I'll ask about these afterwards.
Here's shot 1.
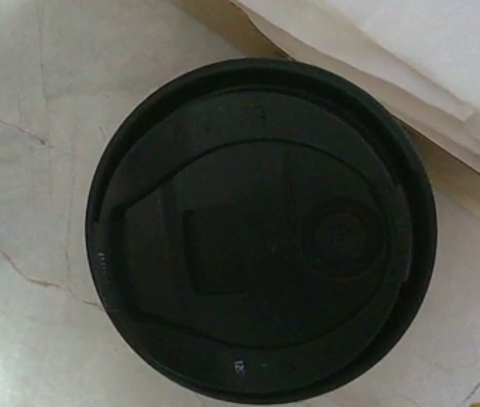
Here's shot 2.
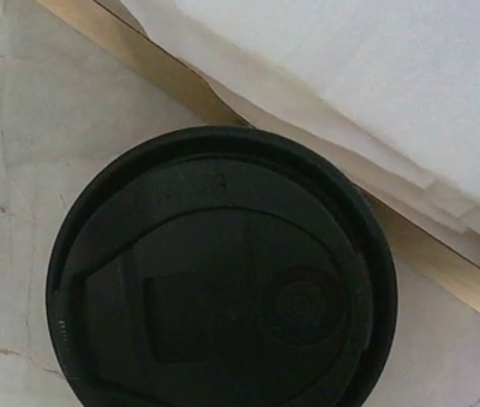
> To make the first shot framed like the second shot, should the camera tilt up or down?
Up
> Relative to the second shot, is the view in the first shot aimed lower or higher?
Lower
